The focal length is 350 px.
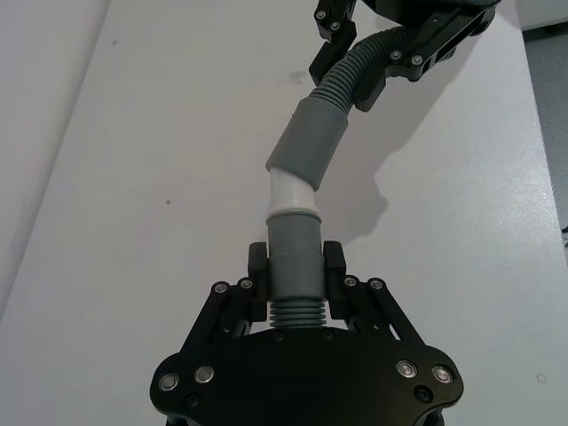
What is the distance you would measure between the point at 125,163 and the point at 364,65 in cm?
25.3

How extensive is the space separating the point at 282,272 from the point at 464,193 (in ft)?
0.571

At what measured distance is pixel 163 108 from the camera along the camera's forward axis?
0.354 m

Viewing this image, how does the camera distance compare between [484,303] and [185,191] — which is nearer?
[484,303]

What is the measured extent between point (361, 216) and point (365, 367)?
0.169 meters

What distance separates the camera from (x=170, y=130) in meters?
0.342

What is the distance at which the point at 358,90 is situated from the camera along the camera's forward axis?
0.171m

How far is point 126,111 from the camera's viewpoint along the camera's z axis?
1.187ft

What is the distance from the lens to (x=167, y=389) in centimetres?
9.5

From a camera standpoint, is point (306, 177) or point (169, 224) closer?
point (306, 177)

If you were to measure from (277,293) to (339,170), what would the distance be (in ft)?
0.521

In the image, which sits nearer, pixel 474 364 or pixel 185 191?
pixel 474 364

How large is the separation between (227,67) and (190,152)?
103 mm

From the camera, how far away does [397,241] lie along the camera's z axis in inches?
9.70

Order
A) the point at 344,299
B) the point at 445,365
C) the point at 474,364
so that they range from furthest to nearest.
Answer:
the point at 474,364
the point at 344,299
the point at 445,365

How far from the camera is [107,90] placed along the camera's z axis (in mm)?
379

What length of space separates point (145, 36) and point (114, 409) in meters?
0.379

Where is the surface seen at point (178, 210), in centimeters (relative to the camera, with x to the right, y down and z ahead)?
(-9.0, -0.3, 30.3)

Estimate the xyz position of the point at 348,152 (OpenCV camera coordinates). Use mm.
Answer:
(53, -51, 283)

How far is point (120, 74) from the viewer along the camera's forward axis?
0.384 meters

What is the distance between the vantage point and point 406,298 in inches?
9.09

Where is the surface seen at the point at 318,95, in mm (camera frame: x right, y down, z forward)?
(17, -57, 167)

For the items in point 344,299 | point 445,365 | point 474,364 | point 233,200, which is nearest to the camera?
point 445,365
